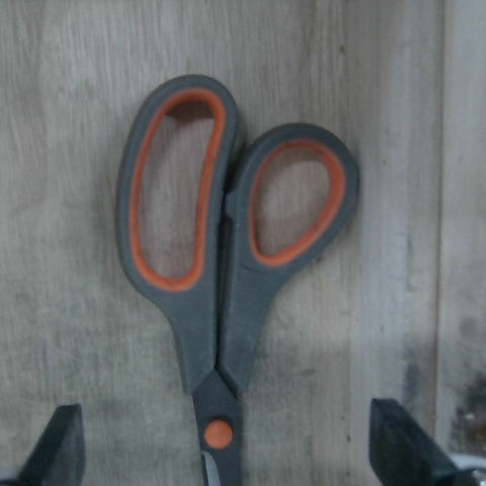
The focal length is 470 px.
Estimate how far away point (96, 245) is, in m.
0.159
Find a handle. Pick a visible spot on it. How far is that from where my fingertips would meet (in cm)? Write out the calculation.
Where the fingertips would meet: at (223, 413), depth ≈ 16.0 cm
Handle: at (184, 298), depth ≈ 15.4 cm
Ahead = object depth - fingertip depth = 15.4 - 16.0 = -0.6 cm
Right of the fingertips ≈ -1.3 cm
Down from the fingertips ≈ -4.0 cm
Distance = √(ahead² + right² + down²) = √((-0.6)² + (-1.3)² + (-4.0)²) = 4.2 cm
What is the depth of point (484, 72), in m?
0.114
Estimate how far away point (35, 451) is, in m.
0.119
